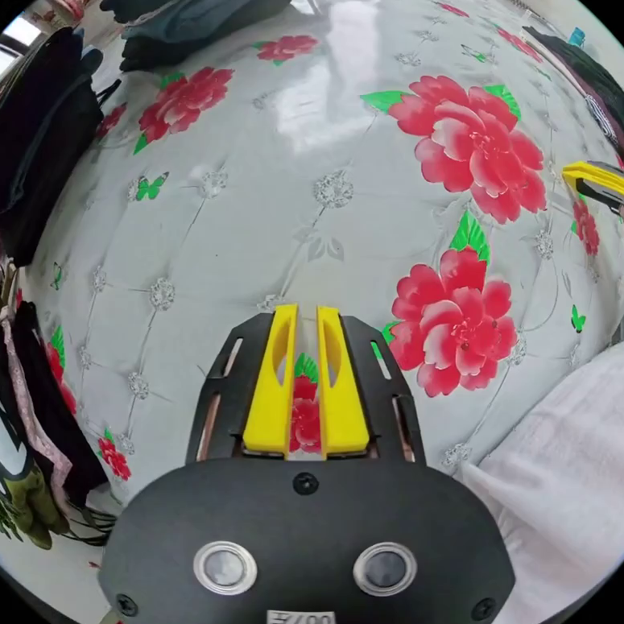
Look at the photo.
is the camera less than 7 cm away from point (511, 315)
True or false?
false

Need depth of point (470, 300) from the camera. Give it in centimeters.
It's 16.4 cm away.

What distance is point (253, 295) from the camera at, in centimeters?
Roughly 18.2 cm from the viewpoint.

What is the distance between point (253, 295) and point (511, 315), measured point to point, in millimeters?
Roughly 232 mm.

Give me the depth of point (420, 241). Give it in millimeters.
166 mm or so.

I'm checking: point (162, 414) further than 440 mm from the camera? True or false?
false

